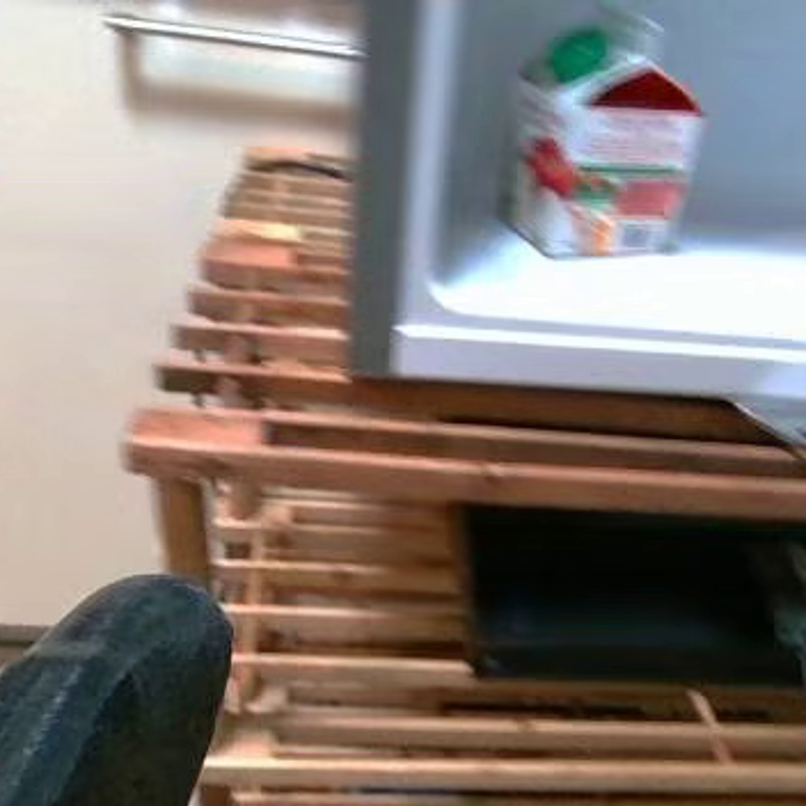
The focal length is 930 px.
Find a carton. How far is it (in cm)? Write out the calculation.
Location: (605, 136)
Endpoints: (516, 130), (698, 142)
Span in the image = √((698 - 516)² + (142 - 130)²) = 182 px
Physical span ≈ 9.1 cm
Depth = focal length · physical span / span in the image = 930 · 9.1 / 182 = 46.5 cm
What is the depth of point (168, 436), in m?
0.375
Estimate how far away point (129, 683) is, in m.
0.073
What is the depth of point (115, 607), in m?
0.083
